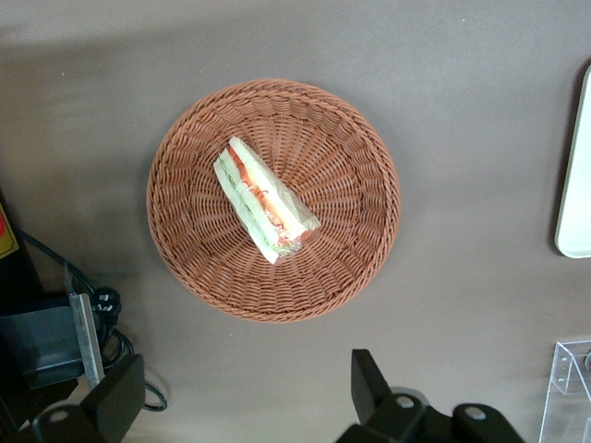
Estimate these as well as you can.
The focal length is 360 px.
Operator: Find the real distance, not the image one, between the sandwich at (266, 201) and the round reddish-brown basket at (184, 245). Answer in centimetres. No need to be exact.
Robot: 15 centimetres
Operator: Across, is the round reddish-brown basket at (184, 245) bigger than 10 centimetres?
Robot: Yes
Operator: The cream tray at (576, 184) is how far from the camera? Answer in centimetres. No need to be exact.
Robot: 46 centimetres
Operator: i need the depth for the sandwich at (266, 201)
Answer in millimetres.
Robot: 367 millimetres
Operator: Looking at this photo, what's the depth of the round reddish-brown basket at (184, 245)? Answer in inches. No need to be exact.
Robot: 18 inches
